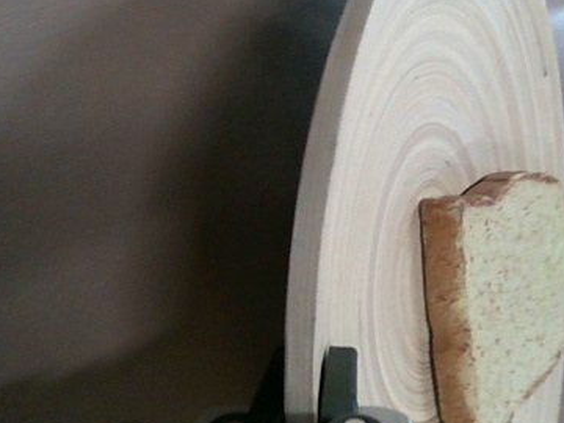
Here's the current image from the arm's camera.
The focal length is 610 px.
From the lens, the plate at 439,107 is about 237 mm away.
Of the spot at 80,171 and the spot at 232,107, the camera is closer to the spot at 80,171.
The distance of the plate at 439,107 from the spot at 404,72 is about 33 mm.
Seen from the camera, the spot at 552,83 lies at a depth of 298 mm.
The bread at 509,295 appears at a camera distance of 256 mm.
